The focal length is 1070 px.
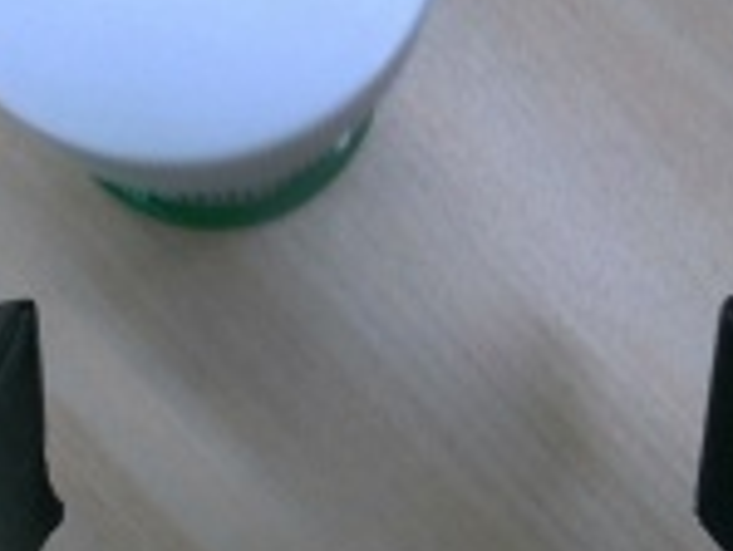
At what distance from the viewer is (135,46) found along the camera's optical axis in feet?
0.253

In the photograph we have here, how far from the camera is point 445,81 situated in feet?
0.449

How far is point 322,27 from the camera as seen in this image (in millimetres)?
78

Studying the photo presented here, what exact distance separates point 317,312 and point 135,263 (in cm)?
2.4

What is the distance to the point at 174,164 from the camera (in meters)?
0.077

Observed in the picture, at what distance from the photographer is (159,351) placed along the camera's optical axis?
133 mm

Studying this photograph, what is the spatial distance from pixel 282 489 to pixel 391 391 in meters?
0.018

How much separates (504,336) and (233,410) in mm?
35

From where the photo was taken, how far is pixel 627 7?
0.139 metres

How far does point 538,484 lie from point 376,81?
0.237 feet

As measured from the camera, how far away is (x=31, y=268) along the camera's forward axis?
0.132m

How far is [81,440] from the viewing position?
131 millimetres

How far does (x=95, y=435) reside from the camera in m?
0.131

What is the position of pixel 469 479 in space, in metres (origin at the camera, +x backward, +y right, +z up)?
(-0.135, 0.013, -0.026)

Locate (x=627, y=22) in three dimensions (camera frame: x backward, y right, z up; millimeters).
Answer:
(-139, 33, 32)

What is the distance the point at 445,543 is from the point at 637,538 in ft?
0.079

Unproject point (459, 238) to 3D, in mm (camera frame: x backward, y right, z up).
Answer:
(-136, 11, 5)

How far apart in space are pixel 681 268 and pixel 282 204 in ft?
0.167
